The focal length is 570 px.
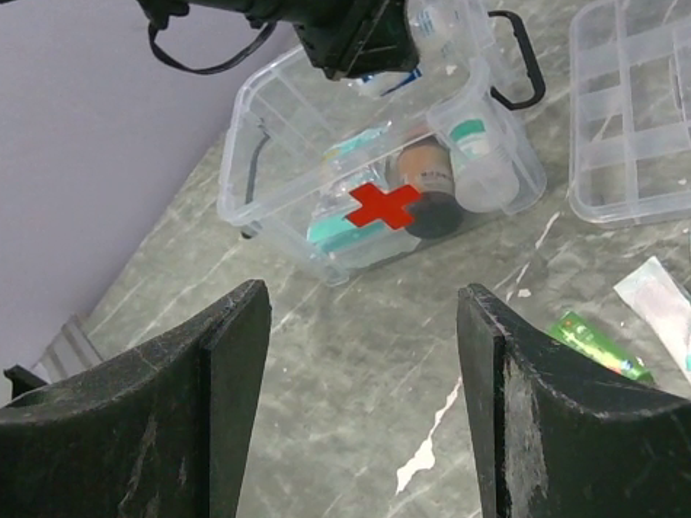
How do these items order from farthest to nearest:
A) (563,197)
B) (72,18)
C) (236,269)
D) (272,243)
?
(72,18) → (236,269) → (272,243) → (563,197)

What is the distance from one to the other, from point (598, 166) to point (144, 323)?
19.41 inches

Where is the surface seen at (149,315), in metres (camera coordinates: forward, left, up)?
(0.651, 0.216, -0.061)

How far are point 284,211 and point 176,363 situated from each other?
0.315 meters

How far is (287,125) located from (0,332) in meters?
0.445

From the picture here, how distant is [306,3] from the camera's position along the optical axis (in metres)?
0.332

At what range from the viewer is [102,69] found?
26.66 inches

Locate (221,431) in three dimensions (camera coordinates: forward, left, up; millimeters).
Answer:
(113, 23, -33)

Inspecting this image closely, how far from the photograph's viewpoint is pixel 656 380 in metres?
0.303

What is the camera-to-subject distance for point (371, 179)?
1.256 ft

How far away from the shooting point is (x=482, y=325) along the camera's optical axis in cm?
11.3

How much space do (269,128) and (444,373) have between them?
0.872ft

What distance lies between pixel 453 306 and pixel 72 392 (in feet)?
1.133

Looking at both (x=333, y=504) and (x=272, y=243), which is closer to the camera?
(x=333, y=504)

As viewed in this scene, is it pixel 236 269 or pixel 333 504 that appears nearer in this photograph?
pixel 333 504

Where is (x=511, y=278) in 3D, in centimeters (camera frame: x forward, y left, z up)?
(38.8, -11.4, -1.3)

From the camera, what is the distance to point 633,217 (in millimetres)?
351

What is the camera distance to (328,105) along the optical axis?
555 millimetres

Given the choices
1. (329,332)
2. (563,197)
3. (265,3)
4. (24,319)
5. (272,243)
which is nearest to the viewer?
(265,3)

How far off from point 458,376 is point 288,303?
0.190 m

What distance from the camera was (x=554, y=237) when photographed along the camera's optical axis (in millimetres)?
383

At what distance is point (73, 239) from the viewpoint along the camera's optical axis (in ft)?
2.353

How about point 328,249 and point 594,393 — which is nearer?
point 594,393
